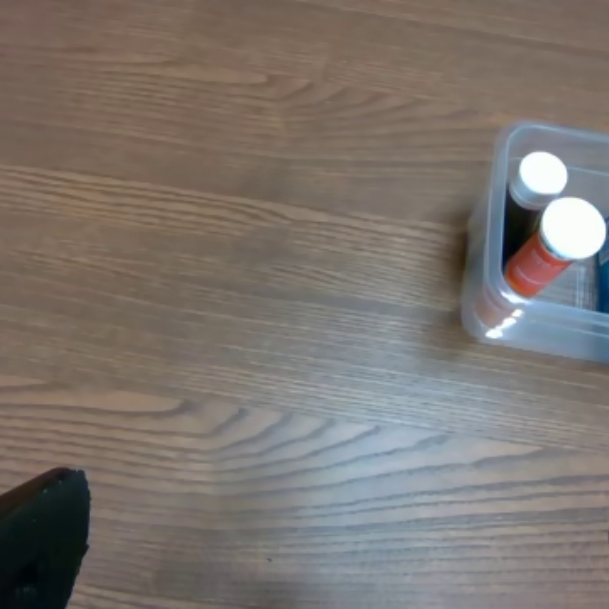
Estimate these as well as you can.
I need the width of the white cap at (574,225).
3 centimetres.
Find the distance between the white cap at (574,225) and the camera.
29 centimetres.
